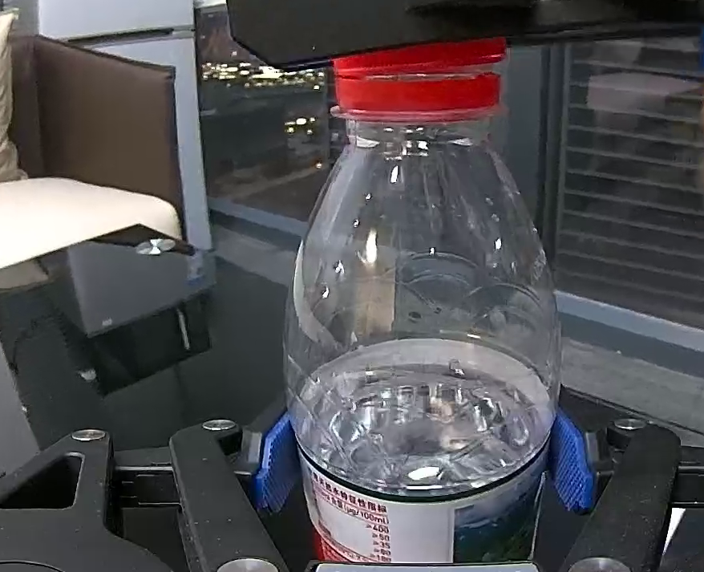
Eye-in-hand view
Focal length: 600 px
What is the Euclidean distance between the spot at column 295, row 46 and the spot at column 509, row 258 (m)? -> 0.058
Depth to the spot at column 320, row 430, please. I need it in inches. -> 4.8
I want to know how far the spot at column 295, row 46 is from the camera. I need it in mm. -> 100
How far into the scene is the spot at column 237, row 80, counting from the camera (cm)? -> 172.8
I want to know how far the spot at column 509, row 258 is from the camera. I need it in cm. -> 11.5
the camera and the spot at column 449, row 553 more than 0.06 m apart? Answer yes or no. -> Yes.
